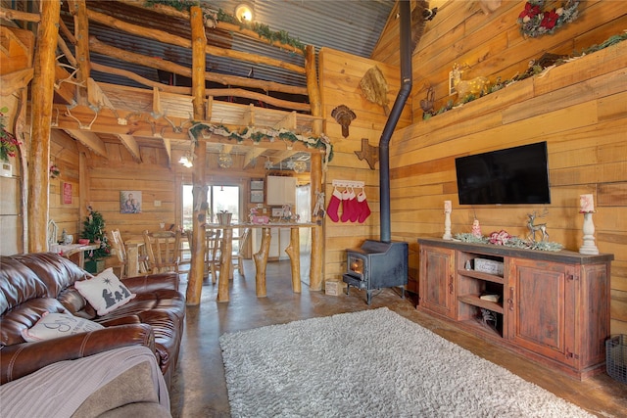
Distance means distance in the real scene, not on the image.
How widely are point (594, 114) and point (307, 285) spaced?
416cm

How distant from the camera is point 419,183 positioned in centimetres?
443

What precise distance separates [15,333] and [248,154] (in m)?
4.91

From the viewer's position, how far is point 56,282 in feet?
6.72

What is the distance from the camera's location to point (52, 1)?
9.47 ft

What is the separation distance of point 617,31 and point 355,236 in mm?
3723

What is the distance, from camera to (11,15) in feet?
8.82

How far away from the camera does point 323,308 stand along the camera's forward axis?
3740 mm

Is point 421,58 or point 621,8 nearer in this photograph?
point 621,8

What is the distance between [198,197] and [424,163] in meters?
3.37

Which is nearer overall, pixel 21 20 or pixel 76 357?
pixel 76 357

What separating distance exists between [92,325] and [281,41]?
447 centimetres

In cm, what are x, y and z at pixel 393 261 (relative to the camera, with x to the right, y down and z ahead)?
(115, 76, 409)

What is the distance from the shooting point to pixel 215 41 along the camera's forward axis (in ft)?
16.1

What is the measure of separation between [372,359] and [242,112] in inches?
145

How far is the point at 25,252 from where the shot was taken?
2863mm

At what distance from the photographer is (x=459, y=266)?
3.19 meters

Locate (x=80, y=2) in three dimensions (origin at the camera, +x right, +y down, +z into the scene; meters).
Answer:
(-2.90, -2.58, 3.53)

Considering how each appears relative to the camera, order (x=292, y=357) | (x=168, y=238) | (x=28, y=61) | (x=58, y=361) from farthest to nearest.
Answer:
(x=168, y=238), (x=28, y=61), (x=292, y=357), (x=58, y=361)

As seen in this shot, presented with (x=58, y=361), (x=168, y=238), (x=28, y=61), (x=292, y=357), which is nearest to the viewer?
(x=58, y=361)

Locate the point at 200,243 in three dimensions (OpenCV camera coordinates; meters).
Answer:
(-1.58, 0.48, 3.96)

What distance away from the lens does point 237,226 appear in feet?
13.2

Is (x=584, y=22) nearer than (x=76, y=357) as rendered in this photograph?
No
